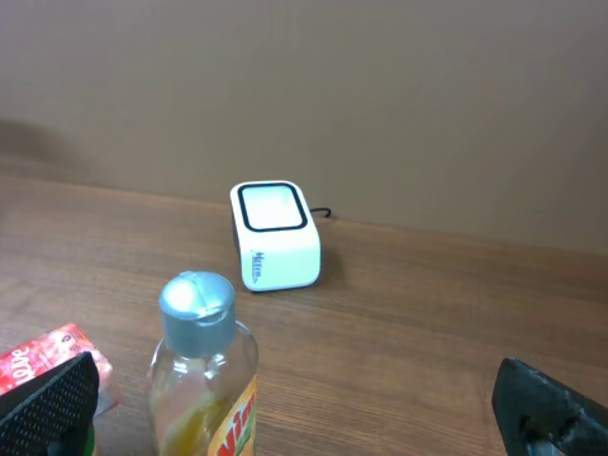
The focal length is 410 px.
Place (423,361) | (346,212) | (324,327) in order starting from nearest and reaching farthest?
1. (423,361)
2. (324,327)
3. (346,212)

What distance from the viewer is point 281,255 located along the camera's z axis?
443 mm

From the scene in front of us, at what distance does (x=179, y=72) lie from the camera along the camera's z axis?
60.5cm

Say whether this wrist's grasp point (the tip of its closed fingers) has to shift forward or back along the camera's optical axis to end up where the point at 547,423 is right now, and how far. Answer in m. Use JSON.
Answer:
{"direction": "back", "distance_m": 0.019}

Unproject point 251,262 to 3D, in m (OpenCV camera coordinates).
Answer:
(-0.056, 0.037, 0.438)

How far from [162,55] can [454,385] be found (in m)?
0.57

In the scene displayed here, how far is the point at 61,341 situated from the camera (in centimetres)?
20.9

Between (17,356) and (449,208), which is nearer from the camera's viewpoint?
(17,356)

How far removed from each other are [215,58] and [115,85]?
7.07 inches

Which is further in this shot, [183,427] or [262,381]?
[262,381]

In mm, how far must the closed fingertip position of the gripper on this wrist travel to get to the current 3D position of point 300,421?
239

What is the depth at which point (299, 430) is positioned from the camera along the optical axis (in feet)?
0.98

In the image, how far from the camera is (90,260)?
50.1 cm

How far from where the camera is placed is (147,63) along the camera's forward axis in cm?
61.1

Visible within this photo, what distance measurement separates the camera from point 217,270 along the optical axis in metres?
0.49

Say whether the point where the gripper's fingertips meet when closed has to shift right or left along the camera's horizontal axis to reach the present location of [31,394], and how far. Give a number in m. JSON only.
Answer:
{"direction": "left", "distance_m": 0.046}

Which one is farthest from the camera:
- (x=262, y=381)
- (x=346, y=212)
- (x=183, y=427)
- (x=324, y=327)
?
(x=346, y=212)

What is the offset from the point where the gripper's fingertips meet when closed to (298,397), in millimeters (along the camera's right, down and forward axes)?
(-3, 101, 233)

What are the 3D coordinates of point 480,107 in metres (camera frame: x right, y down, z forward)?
(0.229, -0.157, 0.533)

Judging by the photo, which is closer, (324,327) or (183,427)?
(183,427)

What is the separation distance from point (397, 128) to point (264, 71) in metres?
0.20

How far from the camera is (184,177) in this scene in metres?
0.68

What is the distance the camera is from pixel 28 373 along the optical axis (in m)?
0.19

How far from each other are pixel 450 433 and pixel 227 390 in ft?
0.67

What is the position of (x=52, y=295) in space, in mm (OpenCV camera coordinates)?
(-268, 72, 430)

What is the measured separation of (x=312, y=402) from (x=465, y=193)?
0.39 meters

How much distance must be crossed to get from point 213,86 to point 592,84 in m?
0.49
